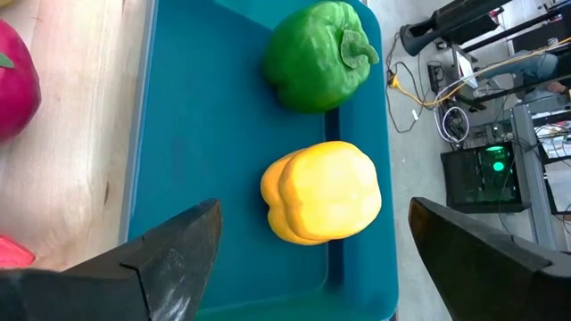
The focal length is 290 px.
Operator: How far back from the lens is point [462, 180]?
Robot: It's 225.1 cm away.
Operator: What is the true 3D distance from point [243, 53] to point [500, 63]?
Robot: The distance is about 294.2 cm.
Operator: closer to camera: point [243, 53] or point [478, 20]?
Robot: Going with point [243, 53].
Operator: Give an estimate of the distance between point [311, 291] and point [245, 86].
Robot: Around 18.3 cm.
